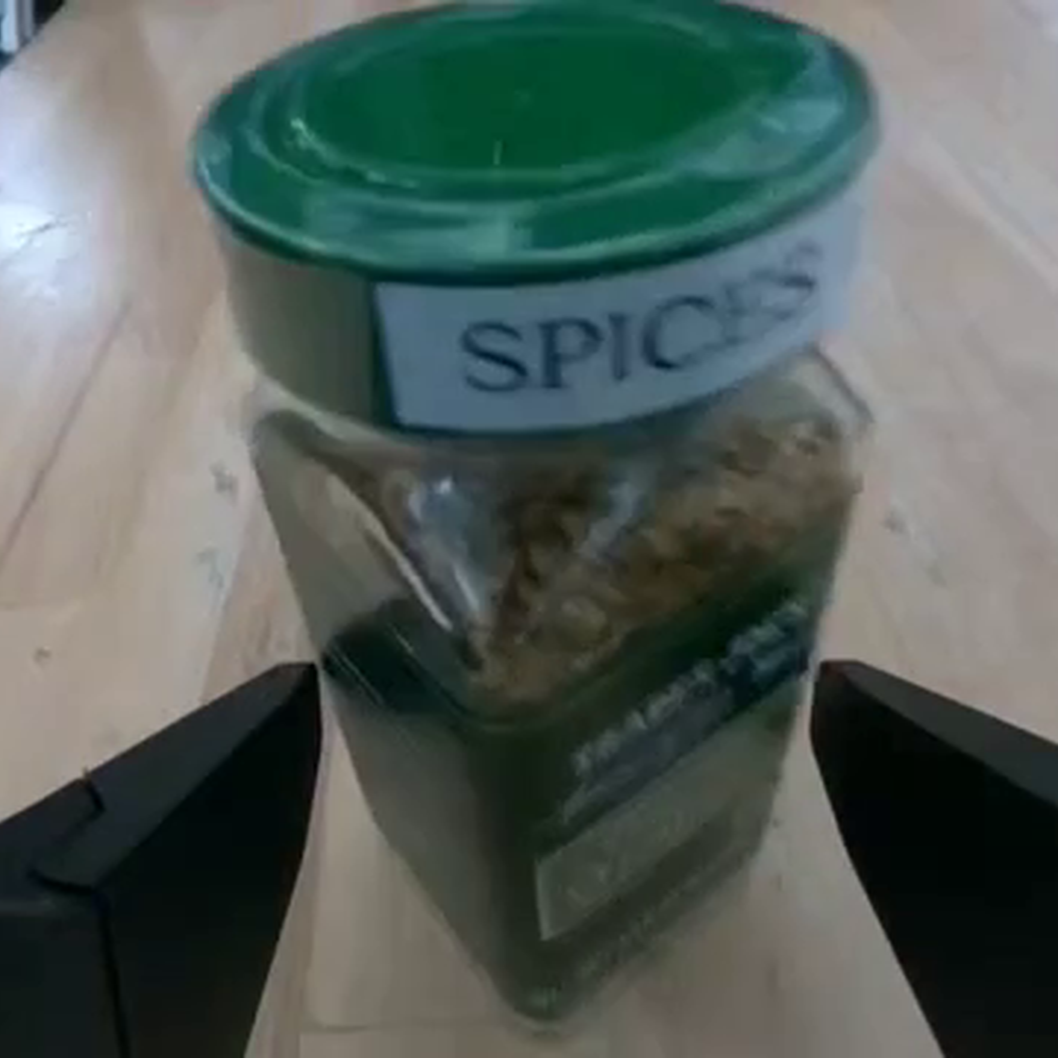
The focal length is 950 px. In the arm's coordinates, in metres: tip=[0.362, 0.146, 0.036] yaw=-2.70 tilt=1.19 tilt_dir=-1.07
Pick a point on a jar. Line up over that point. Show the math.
Jar: pixel (539, 530)
Spot straight below the gripper: (587, 865)
Gap right in the image ≈ 0.000 m
Gap up in the image ≈ -0.018 m (measured parallel to the ground, though from here the point appears above the landing spot)
Image right, in the arm's axes = (cos(yaw), sin(yaw)) = (cos(-2.70), sin(-2.70)) = (-0.904, -0.427)
Image up, in the arm's axes = (-sin(yaw), cos(yaw)) = (0.427, -0.904)
Move = gap right × image right + gap up × image up = 0.000 × (-0.904, -0.427) + (-0.018) × (0.427, -0.904) = (-0.008, 0.016) m
Goal = tip + move = (0.362, 0.146) + (-0.008, 0.016) = (0.354, 0.162) m
Length of the move = √((-0.008)² + 0.016²) = 0.018 m
Lined up to begin with (within 0.02 m)? 0.018 < 0.02, so yes
